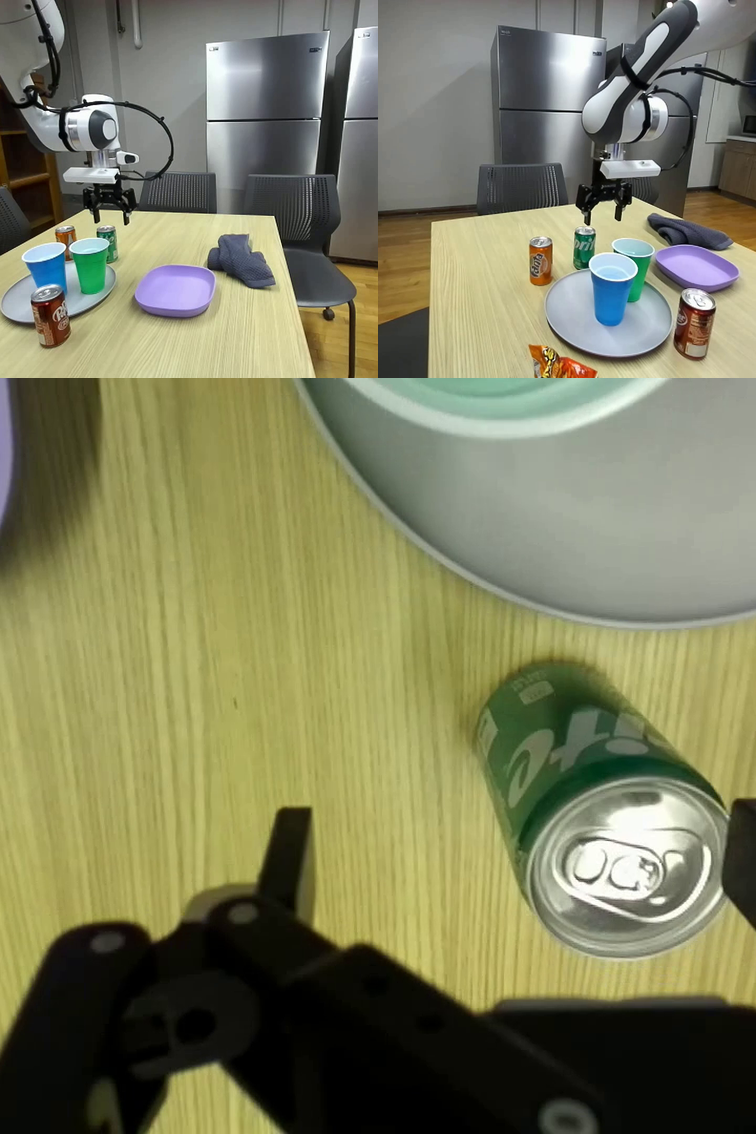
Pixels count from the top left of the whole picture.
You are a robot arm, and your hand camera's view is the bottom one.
I need the width of the can @ (592, 767).
A: 0.055 metres
B: 0.099 metres
Answer: A
Camera distance of the can @ (592, 767)?
A: 0.198 metres
B: 0.441 metres
C: 0.295 metres
D: 0.132 metres
Answer: A
